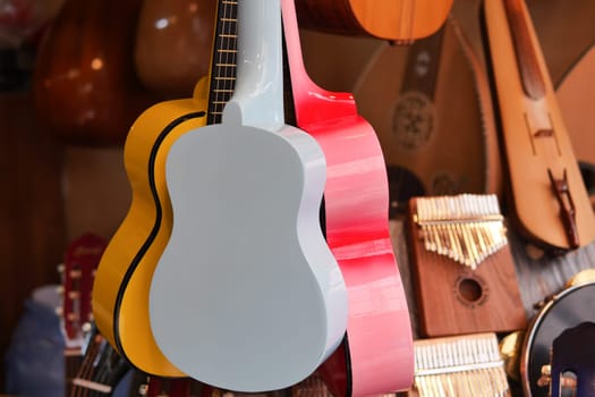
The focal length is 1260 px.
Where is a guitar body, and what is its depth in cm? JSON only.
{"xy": [143, 234], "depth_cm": 124.7}
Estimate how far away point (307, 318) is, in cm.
113.8
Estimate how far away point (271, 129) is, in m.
1.152
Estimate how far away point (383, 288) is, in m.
1.208
